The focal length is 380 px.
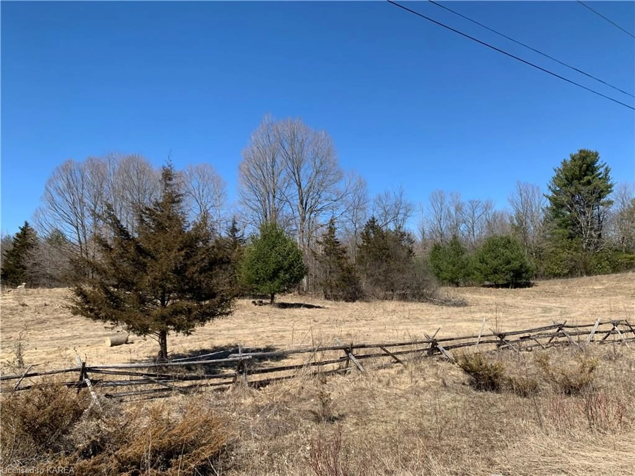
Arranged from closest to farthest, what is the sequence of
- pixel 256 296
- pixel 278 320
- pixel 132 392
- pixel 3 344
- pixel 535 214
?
1. pixel 132 392
2. pixel 3 344
3. pixel 278 320
4. pixel 256 296
5. pixel 535 214

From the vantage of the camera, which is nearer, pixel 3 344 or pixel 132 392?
pixel 132 392

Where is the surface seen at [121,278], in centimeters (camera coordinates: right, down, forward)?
(-457, 94, 899)

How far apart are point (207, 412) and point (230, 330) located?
37.6ft

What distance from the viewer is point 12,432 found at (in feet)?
12.8

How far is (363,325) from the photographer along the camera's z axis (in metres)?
17.1

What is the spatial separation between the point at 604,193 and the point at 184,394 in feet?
161

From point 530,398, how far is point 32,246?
4045 cm

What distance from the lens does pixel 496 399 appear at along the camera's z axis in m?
6.95

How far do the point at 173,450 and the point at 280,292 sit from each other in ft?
67.4

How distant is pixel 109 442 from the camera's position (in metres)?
3.92

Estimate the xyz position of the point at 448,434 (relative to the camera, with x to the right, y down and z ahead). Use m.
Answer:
(1.76, 2.63, 5.14)

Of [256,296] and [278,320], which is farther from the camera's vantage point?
[256,296]

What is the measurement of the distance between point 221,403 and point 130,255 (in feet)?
14.8

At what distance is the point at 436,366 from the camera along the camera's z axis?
9172 mm

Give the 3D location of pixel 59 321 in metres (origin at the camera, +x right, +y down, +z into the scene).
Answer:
(-12.09, 3.90, 18.08)

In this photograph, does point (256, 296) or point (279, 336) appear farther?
point (256, 296)

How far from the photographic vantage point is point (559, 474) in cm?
381

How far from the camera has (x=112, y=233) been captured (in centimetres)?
998

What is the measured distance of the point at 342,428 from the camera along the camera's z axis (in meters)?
5.55

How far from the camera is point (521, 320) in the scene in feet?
61.0

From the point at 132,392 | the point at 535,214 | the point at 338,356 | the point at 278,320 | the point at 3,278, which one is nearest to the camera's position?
the point at 132,392

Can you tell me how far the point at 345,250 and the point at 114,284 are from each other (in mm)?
20635
